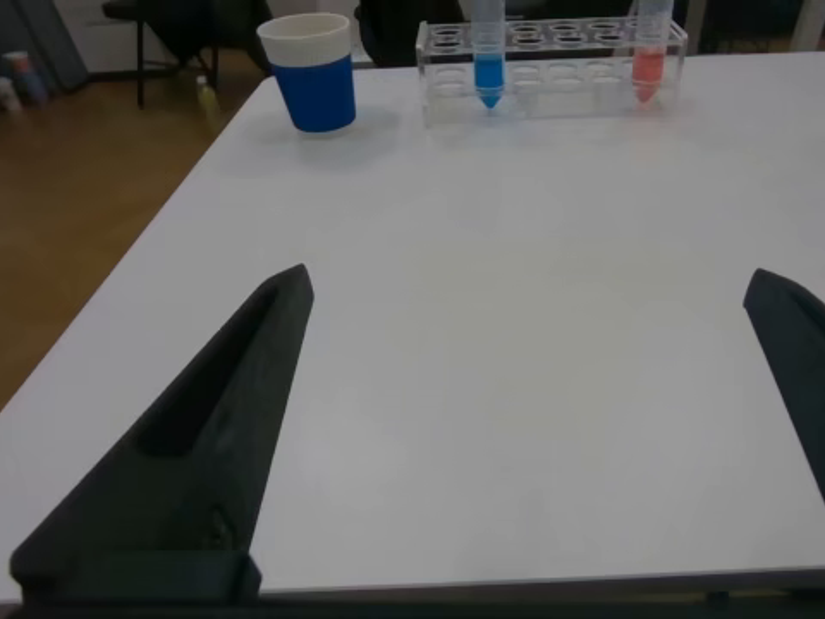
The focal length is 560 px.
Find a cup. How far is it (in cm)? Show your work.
Pixel: (306, 40)
Endpoints: (275, 76), (352, 71)
Span in the image = sqrt((352 - 275)**2 + (76 - 71)**2) = 77 px
Actual span ~ 6.5 cm
Depth = focal length * actual span / span in the image = 560 * 6.5 / 77 = 47.3 cm
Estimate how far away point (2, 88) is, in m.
2.45
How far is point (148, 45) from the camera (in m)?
2.66
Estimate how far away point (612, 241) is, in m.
0.38
